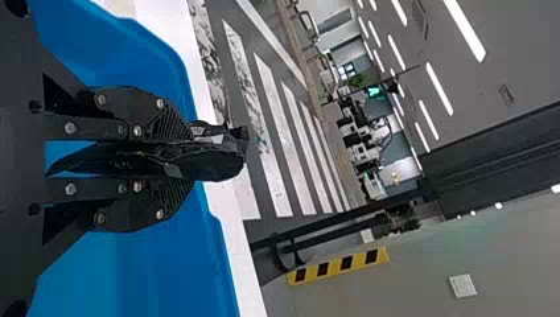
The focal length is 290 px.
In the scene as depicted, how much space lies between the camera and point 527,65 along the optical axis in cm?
296.1

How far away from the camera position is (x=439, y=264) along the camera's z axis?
6.187 ft

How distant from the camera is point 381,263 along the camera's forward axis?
79.54 inches

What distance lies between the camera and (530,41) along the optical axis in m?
2.79

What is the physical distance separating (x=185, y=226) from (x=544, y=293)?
224.3cm

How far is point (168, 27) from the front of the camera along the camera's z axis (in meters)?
0.50

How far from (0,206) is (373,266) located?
2217 mm

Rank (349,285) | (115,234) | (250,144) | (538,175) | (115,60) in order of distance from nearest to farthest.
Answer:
(115,234), (115,60), (538,175), (349,285), (250,144)

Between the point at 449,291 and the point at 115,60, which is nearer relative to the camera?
the point at 115,60

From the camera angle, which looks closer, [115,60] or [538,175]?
[115,60]

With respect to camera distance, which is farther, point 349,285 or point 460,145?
point 349,285

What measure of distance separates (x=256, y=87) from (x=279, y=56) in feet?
7.13

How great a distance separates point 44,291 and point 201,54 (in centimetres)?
240.2

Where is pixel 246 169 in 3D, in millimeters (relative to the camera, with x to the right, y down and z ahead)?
(-309, 101, 2325)

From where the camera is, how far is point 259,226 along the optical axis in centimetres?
217.7

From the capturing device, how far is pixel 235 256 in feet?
1.37

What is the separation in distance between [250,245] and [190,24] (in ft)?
4.18

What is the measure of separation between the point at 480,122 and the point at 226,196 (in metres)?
5.40

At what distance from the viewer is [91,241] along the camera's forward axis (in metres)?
0.24

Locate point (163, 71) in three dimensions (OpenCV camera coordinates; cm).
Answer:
(-14.0, -9.9, 33.0)

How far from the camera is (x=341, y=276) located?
210.6cm

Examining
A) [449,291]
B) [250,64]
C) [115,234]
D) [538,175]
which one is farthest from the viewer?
[250,64]

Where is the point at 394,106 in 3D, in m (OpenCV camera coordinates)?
(2.962, -1.375, 7.723)
